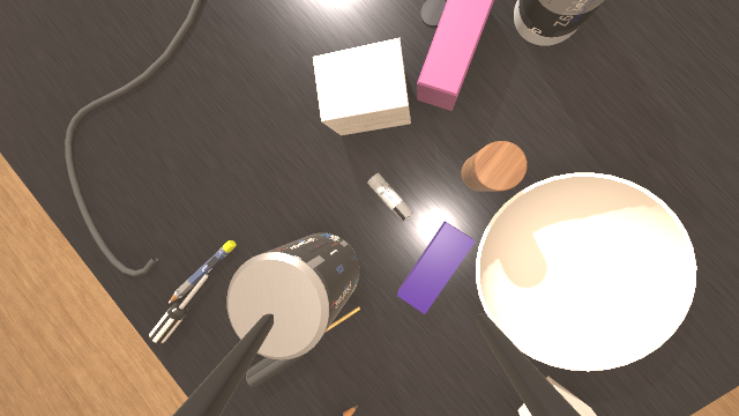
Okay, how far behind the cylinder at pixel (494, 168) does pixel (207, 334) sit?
129 millimetres
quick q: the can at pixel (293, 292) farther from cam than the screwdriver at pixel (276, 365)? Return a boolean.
false
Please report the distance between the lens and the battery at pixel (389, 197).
284 millimetres
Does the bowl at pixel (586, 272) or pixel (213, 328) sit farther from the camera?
pixel (213, 328)
